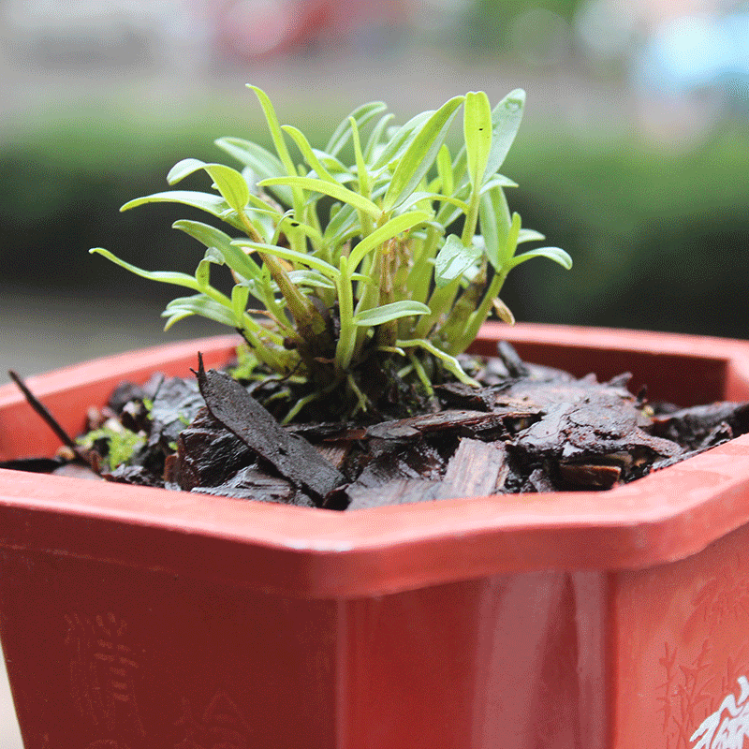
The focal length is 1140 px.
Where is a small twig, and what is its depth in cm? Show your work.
Location: (43, 412)
Opposite edges: (8, 370), (78, 453)
Size in the image = sqrt((78 - 8)^2 + (453 - 370)^2) = 109 px
Real size: about 2.7 cm
Depth = focal length * real size / size in the image = 1140 * 2.7 / 109 = 28.2 cm
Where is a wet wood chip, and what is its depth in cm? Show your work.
Location: (267, 434)
Opposite edges: (198, 374), (332, 489)
Size in the image = sqrt((332 - 198)^2 + (489 - 374)^2) = 177 px
Real size: about 3.6 cm
Depth = focal length * real size / size in the image = 1140 * 3.6 / 177 = 23.2 cm
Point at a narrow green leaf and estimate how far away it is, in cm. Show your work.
Location: (329, 191)
Opposite edges: (263, 180), (381, 212)
Size in the image = sqrt((381 - 263)^2 + (212 - 180)^2) = 122 px
Real size: about 2.5 cm
Depth = focal length * real size / size in the image = 1140 * 2.5 / 122 = 23.4 cm
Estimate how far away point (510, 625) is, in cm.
19.6
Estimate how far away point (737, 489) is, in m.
0.204
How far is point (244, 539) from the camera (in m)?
0.185
